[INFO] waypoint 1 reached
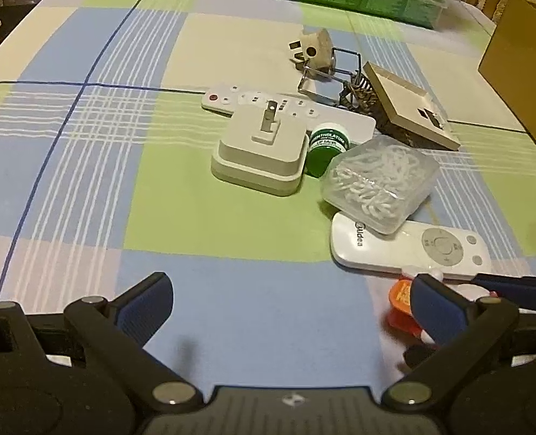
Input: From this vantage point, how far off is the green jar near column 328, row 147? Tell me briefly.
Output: It's 278 mm away.
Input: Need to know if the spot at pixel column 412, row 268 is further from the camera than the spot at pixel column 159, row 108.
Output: no
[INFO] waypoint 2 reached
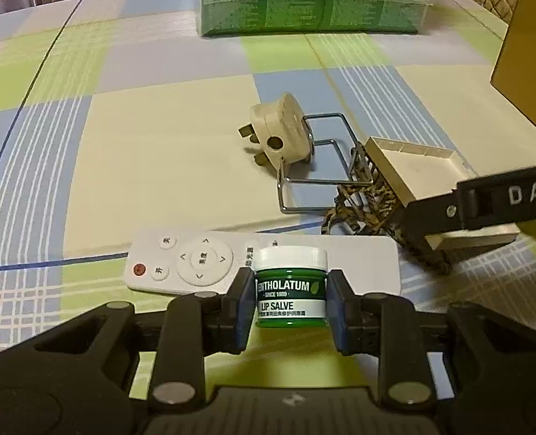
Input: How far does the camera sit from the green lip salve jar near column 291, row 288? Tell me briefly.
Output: 141 mm or so.
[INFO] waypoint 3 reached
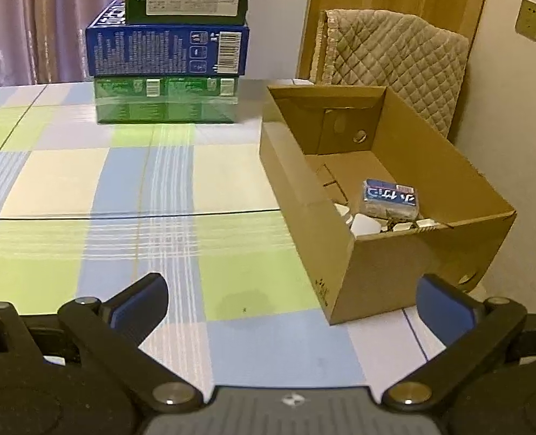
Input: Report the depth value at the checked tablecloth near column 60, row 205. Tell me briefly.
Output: 520 mm from the camera.
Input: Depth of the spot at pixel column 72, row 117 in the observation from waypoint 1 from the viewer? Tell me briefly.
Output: I'd say 298 mm.
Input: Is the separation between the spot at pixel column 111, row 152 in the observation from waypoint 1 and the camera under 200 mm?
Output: no
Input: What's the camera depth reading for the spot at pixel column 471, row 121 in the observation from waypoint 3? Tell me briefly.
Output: It's roughly 1011 mm from the lens.
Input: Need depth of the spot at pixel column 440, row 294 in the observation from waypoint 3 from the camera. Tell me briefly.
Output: Roughly 114 mm from the viewpoint.
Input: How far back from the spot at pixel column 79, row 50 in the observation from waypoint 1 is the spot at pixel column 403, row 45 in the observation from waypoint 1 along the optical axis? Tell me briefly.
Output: Looks like 120 mm.
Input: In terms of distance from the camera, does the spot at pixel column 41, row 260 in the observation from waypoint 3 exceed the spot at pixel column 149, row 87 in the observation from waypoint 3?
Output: no
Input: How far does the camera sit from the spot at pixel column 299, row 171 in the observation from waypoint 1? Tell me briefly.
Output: It's 275 mm away.
